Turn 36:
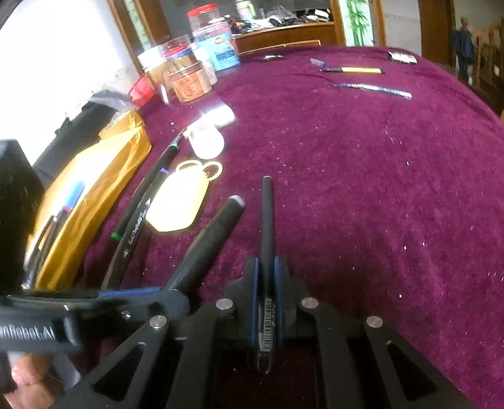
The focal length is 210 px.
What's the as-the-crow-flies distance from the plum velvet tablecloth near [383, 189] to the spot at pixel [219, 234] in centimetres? 13.3
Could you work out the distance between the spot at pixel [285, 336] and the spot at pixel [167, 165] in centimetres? 23.9
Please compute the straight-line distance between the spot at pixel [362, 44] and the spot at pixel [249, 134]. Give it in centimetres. 135.2
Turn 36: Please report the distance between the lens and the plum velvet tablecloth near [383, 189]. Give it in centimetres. 14.6
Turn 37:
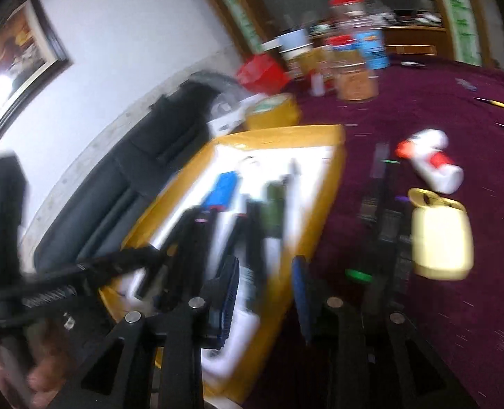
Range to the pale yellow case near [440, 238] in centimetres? 11.9
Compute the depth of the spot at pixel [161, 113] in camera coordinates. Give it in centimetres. 115.8
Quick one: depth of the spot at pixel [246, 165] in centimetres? 33.1
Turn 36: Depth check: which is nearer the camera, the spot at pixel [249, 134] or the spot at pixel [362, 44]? spot at pixel [249, 134]
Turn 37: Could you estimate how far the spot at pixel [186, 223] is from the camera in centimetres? 26.9
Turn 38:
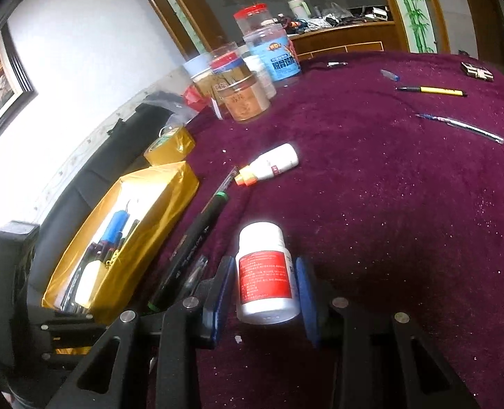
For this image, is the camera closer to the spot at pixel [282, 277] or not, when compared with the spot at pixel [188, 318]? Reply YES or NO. NO
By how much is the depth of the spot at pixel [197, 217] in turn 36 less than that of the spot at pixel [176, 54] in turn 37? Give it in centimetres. 107.0
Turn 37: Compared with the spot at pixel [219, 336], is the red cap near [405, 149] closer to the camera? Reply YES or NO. NO
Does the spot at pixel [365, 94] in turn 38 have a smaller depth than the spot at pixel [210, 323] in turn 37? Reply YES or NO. NO
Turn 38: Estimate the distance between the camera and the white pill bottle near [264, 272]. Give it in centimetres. 10.3
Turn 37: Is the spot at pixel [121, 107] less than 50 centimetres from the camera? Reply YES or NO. NO
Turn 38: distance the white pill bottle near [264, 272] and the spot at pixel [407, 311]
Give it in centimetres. 9.5
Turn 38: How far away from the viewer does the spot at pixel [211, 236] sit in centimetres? 21.5
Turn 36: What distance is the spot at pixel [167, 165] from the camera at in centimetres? 24.9
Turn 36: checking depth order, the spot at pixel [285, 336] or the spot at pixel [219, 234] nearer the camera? spot at pixel [285, 336]
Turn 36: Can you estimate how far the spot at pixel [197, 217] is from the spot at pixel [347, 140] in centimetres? 16.6
